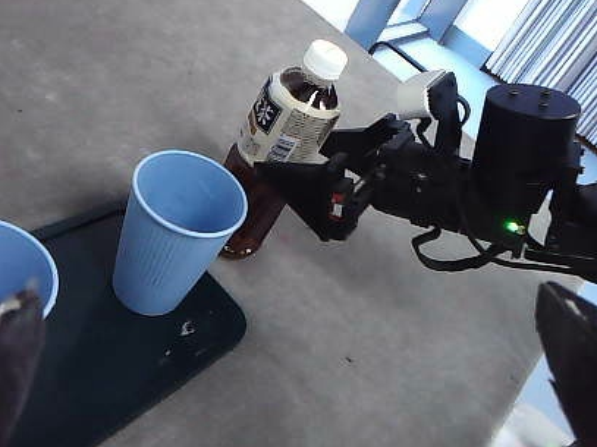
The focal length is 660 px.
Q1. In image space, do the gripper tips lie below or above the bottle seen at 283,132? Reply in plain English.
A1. The gripper tips appear below the bottle seen at 283,132 in the picture.

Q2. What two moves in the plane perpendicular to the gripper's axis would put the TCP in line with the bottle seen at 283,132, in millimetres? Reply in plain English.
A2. To center the bottle seen at 283,132 on the tool axis, the gripper moves 7 millimetres to the left and 100 millimetres down.

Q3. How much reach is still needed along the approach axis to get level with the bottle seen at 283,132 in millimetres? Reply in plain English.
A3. The fingertips would draw even with the bottle seen at 283,132 after a forward move of 384 millimetres.

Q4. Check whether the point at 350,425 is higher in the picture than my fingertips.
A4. No.

